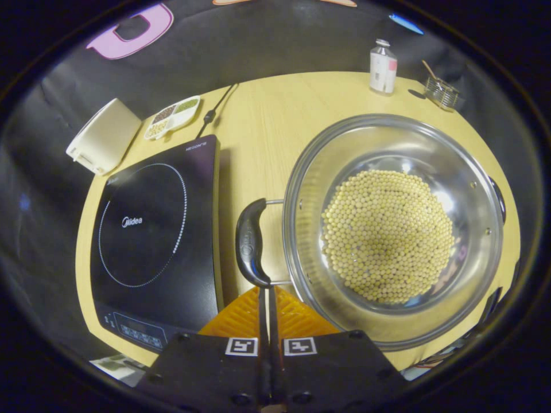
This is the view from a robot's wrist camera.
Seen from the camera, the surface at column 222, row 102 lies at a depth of 37.3 centimeters.
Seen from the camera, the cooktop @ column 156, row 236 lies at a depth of 18.3 centimeters.
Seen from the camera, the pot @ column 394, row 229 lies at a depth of 18.8 centimeters.
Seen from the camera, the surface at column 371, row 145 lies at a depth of 20.0 centimeters.
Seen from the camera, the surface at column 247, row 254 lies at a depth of 13.2 centimeters.
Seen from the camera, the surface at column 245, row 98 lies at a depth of 36.3 centimeters.
